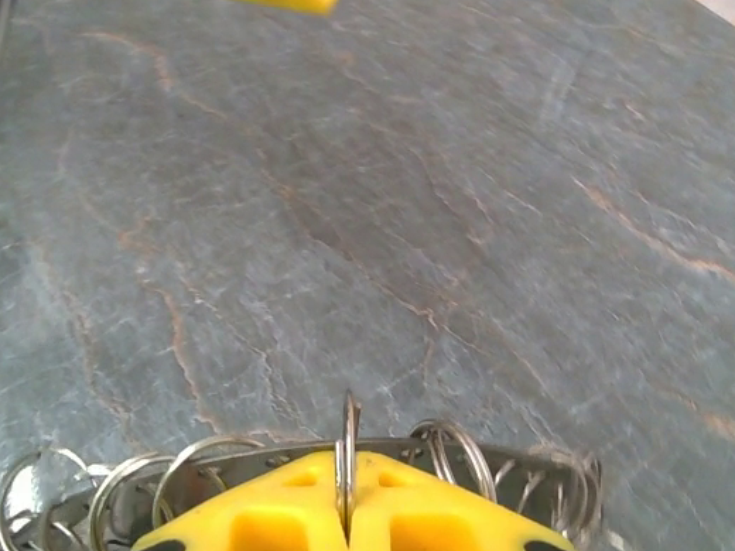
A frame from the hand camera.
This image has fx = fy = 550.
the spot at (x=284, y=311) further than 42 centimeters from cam No
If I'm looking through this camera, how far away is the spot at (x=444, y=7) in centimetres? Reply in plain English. It's roughly 55.6 centimeters from the lens.
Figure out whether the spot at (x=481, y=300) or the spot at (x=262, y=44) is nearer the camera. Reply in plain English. the spot at (x=481, y=300)
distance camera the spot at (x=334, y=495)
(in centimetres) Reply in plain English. I'd say 7.5 centimeters.
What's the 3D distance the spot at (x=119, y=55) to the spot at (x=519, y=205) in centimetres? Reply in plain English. About 34.1 centimeters, straight-line.
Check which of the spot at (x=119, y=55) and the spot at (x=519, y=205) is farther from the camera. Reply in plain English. The spot at (x=119, y=55) is further.
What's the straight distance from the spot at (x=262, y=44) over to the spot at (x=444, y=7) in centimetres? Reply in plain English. approx 20.0 centimeters
